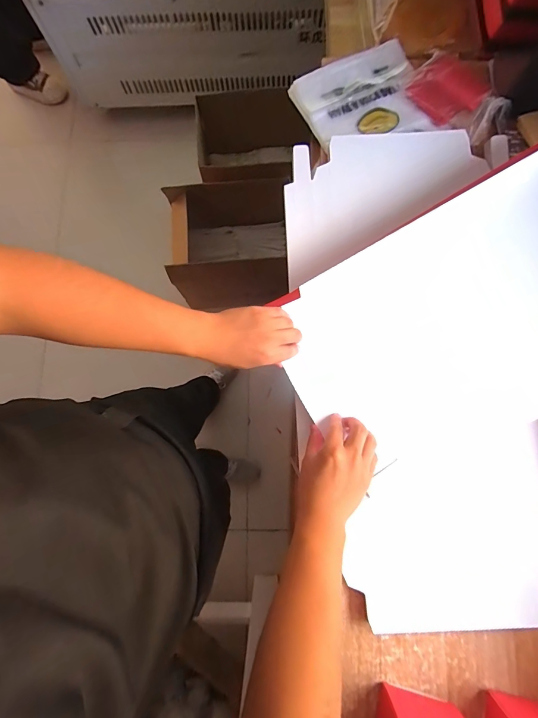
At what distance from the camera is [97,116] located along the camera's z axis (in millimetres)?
1401

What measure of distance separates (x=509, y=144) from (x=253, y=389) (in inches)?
39.31

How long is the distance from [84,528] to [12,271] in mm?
194

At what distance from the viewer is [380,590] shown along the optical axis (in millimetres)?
424

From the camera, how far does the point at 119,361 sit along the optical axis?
107.1 centimetres

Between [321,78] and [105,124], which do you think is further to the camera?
[105,124]

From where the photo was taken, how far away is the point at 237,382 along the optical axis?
130.5cm

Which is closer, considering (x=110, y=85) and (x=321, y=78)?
(x=321, y=78)

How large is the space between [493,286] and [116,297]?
0.48 meters

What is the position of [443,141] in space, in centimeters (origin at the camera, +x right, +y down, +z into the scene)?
(26.4, -32.7, 50.8)

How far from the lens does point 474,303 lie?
18.45 inches

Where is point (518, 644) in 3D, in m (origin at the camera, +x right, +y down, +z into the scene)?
(0.313, 0.358, 0.423)

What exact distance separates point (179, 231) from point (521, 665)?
128.7 cm

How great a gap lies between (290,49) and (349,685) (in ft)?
5.64

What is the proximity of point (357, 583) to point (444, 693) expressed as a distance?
0.549ft

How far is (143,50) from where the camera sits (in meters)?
1.19

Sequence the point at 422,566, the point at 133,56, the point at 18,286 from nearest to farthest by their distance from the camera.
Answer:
the point at 18,286, the point at 422,566, the point at 133,56

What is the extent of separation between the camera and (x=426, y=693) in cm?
41.3

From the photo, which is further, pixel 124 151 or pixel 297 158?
pixel 124 151

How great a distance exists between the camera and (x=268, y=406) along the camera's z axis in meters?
1.30

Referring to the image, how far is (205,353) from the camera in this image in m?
0.39

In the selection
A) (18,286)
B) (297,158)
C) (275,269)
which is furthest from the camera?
(275,269)

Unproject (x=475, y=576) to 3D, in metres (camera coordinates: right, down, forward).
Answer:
(0.264, 0.277, 0.431)
